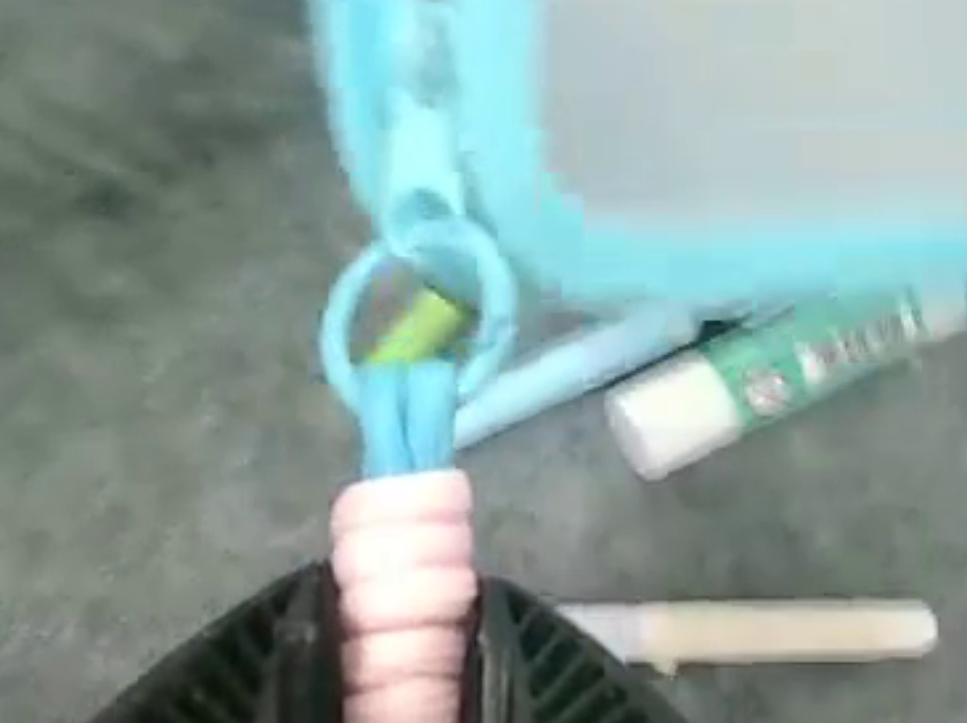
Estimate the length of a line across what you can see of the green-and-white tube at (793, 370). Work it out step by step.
True size ~ 1.9 cm
Edges: (770, 324), (810, 404)
Apparent size = sqrt((810 - 770)**2 + (404 - 324)**2) = 89 px
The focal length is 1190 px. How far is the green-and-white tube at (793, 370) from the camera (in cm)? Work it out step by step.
Depth = focal length * true size / apparent size = 1190 * 1.9 / 89 = 25.4 cm
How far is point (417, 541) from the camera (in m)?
0.13
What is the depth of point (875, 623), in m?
0.27
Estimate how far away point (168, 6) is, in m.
0.24
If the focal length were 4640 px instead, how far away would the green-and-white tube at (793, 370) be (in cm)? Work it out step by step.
Depth = focal length * true size / apparent size = 4640 * 1.9 / 89 = 99.1 cm
